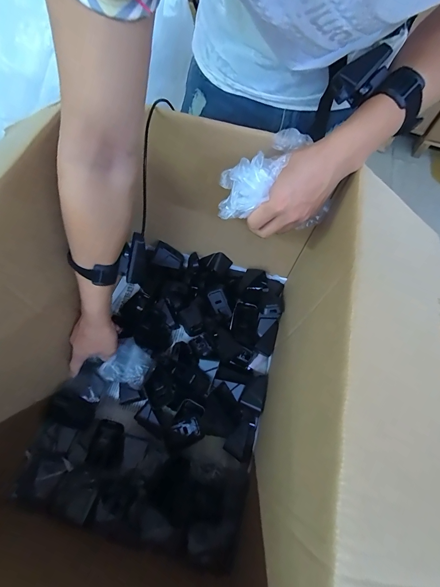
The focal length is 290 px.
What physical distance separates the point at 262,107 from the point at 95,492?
25.31 inches

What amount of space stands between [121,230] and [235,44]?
11.97 inches

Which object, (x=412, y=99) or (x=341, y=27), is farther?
(x=412, y=99)

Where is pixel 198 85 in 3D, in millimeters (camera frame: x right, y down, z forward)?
(-35, -333, 462)

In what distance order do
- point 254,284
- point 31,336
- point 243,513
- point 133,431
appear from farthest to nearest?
point 254,284 → point 133,431 → point 243,513 → point 31,336

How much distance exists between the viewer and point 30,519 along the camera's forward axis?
420mm

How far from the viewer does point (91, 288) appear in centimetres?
39.2

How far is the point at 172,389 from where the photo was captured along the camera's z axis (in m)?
0.527

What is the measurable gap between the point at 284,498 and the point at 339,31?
16.77 inches

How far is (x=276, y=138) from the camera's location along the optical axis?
35.1 centimetres

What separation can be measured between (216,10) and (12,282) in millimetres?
425

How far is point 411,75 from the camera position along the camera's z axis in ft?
1.002

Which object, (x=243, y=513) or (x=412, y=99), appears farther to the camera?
(x=243, y=513)

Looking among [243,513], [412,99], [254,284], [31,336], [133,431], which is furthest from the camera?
[254,284]

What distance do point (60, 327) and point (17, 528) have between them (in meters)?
0.287

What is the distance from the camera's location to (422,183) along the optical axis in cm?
158.2

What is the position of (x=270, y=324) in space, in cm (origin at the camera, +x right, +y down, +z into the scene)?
(9.8, 6.0, 56.0)

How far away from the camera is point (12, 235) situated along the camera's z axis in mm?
313

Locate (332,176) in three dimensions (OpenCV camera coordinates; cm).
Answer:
(12.6, -13.0, 32.3)

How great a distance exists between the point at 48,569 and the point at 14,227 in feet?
1.516

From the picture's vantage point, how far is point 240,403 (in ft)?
1.708

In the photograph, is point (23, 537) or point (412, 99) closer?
point (412, 99)

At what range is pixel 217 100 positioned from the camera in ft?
1.510
